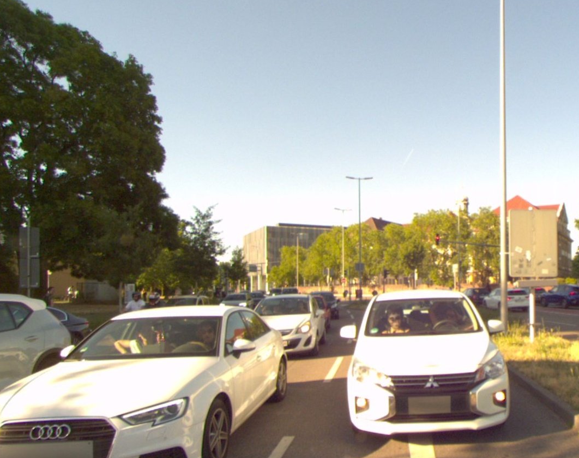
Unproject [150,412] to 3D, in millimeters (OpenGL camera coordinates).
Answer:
(-996, -1406, -3997)

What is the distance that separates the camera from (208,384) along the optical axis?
4671 millimetres

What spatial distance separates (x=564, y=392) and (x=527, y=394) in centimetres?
58

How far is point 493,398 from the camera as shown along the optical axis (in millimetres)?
4186

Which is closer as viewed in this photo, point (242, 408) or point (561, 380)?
point (242, 408)

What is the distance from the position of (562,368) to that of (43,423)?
767 cm

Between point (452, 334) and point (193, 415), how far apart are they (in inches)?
127

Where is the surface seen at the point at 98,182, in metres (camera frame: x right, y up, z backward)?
(-10.24, 2.43, -32.73)

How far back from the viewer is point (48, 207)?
29946 mm

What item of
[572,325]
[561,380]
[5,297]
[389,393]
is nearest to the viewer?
[389,393]

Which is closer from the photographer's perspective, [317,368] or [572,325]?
[317,368]

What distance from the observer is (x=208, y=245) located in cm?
3582

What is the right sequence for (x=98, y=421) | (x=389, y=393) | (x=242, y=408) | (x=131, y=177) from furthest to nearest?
(x=131, y=177), (x=242, y=408), (x=389, y=393), (x=98, y=421)

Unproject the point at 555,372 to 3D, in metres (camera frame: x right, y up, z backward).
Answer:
(4.52, -2.42, -7.46)

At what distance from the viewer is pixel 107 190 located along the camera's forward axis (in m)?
32.2

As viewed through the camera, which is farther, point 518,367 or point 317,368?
point 317,368

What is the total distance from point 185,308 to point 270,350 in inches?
700

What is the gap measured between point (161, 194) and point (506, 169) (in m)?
26.5

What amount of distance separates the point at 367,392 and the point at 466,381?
94 centimetres

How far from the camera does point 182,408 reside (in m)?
4.13

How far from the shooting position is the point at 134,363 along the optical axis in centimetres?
584

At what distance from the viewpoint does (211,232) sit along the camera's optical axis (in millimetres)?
35378

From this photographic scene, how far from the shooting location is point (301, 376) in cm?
951
